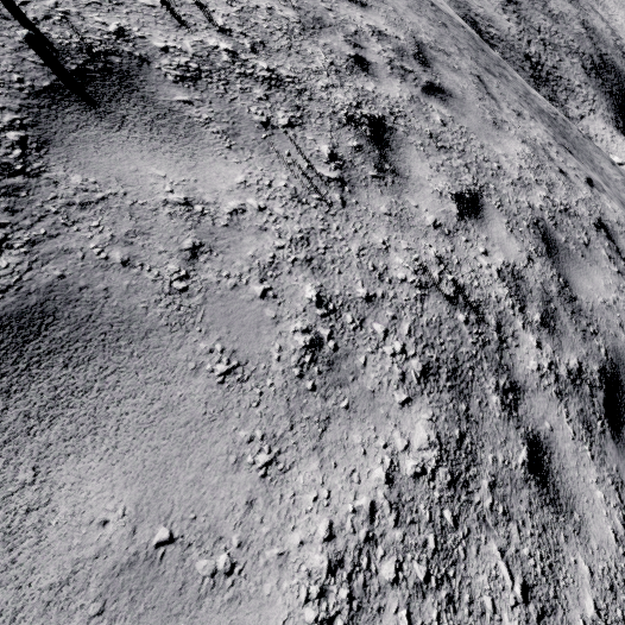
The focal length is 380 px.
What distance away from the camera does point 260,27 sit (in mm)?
3240

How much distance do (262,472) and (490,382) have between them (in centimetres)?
153

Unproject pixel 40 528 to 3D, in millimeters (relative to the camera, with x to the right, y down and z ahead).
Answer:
(-711, 566, 996)

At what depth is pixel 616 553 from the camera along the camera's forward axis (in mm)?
1990

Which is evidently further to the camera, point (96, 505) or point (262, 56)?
point (262, 56)

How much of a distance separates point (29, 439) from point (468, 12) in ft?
199

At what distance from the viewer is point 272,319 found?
1714mm

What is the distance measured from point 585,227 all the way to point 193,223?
5191mm

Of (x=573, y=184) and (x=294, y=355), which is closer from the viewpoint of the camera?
(x=294, y=355)

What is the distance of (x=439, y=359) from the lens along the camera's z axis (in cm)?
213

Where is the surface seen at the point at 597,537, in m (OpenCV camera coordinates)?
(1.51, 1.19, 1.98)

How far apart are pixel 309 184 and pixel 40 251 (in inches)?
59.6

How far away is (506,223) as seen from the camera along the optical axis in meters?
3.54

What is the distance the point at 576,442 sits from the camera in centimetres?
234

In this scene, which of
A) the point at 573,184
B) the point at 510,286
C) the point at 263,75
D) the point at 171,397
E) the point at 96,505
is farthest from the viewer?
the point at 573,184

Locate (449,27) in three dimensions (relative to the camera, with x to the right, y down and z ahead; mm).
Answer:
(3631, -7509, 10114)

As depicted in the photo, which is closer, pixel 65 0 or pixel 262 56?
pixel 65 0

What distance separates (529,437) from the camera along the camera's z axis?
2.15 meters

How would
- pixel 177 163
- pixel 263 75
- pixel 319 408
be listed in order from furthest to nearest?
pixel 263 75 > pixel 177 163 > pixel 319 408

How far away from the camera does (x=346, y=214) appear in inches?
95.5

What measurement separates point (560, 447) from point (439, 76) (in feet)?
17.5

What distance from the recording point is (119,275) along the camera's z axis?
1466 mm

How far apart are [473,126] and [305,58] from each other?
2654 mm
